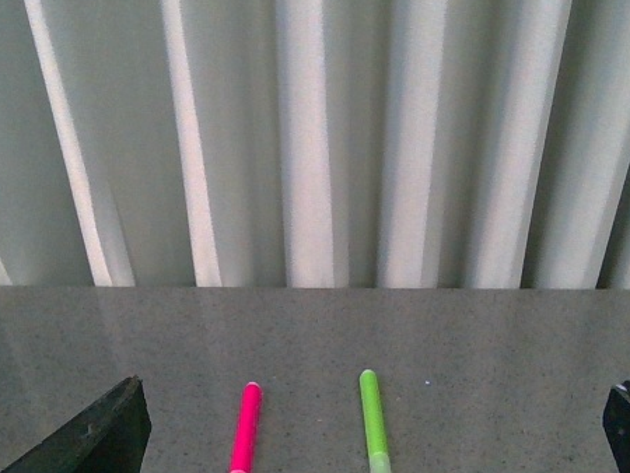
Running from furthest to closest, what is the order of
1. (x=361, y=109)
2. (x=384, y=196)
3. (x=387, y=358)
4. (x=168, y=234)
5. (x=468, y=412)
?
(x=168, y=234), (x=384, y=196), (x=361, y=109), (x=387, y=358), (x=468, y=412)

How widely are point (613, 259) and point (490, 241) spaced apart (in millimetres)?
158

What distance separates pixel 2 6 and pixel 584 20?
0.568 meters

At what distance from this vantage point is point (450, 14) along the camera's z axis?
52.4 centimetres

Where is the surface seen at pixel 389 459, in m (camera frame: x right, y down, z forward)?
(0.058, 0.174, 0.423)

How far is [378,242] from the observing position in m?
0.681

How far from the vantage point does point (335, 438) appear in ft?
1.457

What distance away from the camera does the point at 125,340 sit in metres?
0.573

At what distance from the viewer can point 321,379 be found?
511 millimetres

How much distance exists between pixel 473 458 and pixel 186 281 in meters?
0.431

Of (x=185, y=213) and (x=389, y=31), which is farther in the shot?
(x=185, y=213)

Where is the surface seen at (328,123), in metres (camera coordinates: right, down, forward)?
(0.014, -0.114, 0.575)

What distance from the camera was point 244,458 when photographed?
0.411 metres

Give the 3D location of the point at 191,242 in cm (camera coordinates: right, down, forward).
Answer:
(-15.2, 0.8, 68.7)

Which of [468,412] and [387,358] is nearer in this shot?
[468,412]

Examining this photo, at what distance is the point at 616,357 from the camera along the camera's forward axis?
53.8cm

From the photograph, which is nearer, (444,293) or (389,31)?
(389,31)

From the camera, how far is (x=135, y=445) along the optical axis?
0.306 ft

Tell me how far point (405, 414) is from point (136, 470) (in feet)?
1.329

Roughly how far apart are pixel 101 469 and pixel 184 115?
526 millimetres

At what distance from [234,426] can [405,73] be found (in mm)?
372

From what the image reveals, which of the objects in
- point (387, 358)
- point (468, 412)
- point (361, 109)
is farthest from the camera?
point (361, 109)

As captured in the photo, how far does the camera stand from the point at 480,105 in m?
0.602
